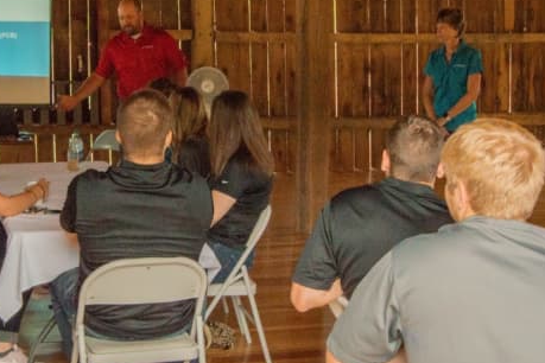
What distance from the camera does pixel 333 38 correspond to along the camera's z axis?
499 inches

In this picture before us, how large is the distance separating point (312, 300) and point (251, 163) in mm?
1787

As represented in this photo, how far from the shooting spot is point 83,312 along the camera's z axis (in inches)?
152

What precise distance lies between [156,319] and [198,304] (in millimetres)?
162

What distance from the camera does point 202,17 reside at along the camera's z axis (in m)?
11.6

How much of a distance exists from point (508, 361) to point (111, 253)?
2.02m

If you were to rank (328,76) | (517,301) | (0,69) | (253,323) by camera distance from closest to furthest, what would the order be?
(517,301) → (253,323) → (328,76) → (0,69)

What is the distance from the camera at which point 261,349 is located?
545 centimetres

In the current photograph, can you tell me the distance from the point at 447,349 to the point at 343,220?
105cm

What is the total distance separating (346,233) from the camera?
10.6ft

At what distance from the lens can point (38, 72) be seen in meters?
11.7

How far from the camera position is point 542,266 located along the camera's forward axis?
2188 millimetres

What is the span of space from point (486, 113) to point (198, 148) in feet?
28.3

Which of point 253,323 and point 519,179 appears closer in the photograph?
point 519,179

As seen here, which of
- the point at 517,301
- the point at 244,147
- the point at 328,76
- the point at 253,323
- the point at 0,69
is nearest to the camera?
the point at 517,301

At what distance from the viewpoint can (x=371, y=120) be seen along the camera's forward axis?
1291 cm

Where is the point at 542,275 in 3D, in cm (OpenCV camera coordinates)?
(52, 18, 218)

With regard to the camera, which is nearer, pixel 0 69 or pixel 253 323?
pixel 253 323

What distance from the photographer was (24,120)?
1171 cm

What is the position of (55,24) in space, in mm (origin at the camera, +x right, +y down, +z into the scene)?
(-2296, -1663, 11703)

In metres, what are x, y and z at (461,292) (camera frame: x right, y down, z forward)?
(0.37, 0.22, 2.18)

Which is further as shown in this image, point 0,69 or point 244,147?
point 0,69

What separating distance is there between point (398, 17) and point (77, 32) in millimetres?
3726
